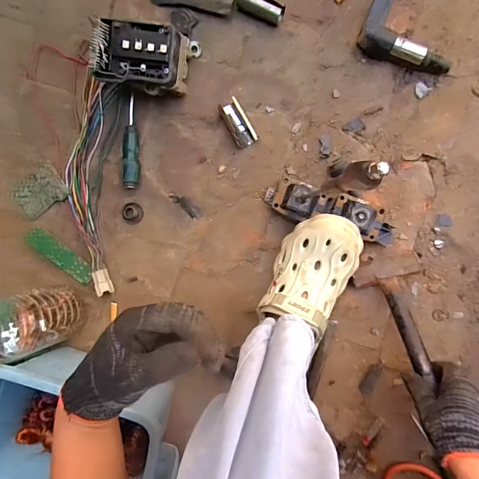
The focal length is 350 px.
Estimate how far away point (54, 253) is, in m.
0.61
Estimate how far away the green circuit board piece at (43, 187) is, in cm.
61.6
